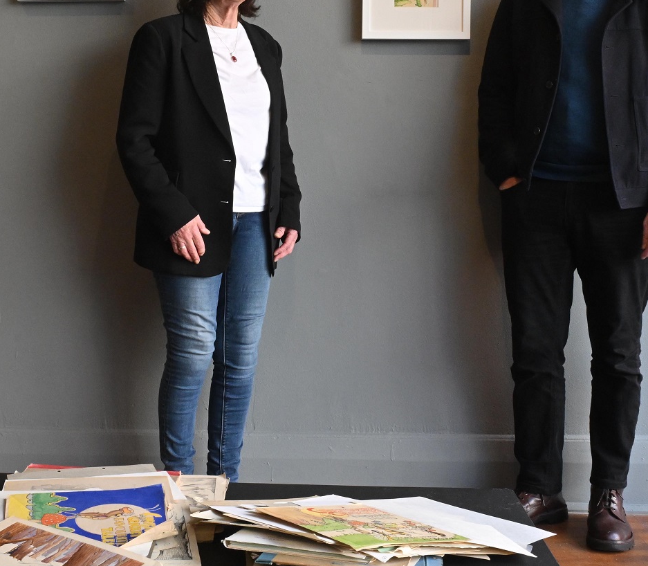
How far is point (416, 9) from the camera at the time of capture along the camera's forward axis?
2587 millimetres

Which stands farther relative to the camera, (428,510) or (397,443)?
(397,443)

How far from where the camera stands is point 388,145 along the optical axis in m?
2.65

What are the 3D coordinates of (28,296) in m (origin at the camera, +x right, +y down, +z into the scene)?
(-0.90, 0.04, 2.73)

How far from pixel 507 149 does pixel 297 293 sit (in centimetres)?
75

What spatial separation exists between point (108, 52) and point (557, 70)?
129 centimetres

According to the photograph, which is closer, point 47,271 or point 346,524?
point 346,524

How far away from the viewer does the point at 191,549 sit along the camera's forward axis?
1241mm

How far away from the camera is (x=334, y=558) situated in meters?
1.10

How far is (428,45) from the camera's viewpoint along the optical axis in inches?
103

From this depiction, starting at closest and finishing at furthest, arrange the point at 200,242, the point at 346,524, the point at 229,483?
the point at 346,524, the point at 229,483, the point at 200,242

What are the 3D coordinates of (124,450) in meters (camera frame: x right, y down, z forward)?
(-0.60, 0.51, 2.72)

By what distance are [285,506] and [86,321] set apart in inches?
63.5

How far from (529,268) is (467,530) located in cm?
131

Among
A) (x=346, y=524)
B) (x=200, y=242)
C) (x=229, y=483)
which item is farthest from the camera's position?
(x=200, y=242)

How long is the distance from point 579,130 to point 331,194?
74cm

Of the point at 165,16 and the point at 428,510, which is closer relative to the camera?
the point at 428,510

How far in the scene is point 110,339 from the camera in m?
2.72

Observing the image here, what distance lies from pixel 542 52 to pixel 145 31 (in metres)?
1.05

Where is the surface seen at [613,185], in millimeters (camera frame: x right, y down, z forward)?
(753, -254, 2306)

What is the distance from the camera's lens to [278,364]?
273 centimetres

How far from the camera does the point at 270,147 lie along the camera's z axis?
244 cm

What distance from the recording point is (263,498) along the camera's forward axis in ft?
4.80
